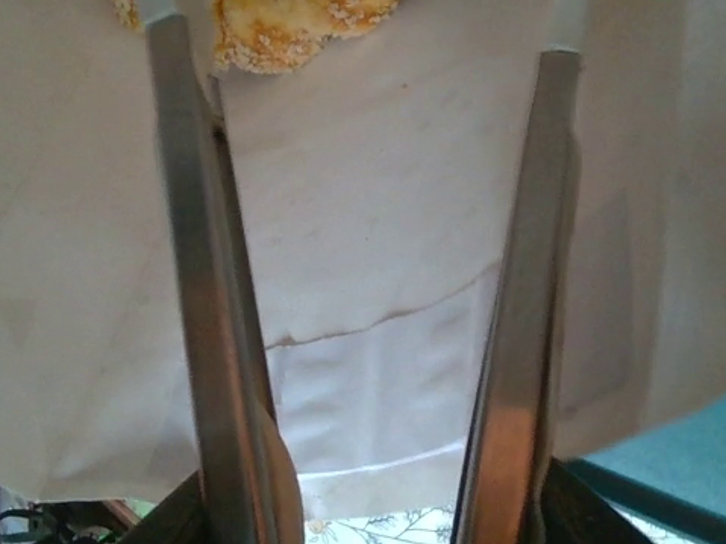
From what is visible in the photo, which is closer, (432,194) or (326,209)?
(432,194)

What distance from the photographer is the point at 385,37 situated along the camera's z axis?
28.1 centimetres

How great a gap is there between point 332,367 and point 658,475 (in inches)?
5.92

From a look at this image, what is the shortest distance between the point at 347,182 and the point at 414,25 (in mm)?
79

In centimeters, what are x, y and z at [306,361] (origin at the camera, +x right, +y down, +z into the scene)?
(-2.8, 4.5, 29.8)

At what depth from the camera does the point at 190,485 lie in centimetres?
7.8

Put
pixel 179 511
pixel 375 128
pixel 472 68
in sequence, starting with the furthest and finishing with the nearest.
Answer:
pixel 375 128 > pixel 472 68 > pixel 179 511

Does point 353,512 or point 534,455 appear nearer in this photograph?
point 534,455

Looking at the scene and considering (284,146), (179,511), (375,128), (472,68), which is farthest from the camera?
(284,146)

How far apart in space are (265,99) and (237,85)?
23 mm

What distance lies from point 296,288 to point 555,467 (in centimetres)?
23.0

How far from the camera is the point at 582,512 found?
6.9 centimetres

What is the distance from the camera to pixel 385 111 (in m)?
0.284

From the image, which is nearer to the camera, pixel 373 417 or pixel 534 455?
pixel 534 455

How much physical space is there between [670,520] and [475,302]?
0.384 feet

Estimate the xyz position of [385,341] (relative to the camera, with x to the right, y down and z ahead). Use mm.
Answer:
(11, 34, 284)

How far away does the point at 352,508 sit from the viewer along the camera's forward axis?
0.314m

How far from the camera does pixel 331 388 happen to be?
29.3cm

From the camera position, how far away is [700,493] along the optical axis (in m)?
0.227

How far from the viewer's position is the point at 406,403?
28.2cm

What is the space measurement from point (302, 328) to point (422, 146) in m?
0.107

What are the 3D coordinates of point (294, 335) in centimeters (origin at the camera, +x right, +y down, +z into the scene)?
(-3.5, 3.3, 30.2)

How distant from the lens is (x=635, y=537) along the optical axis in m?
0.064
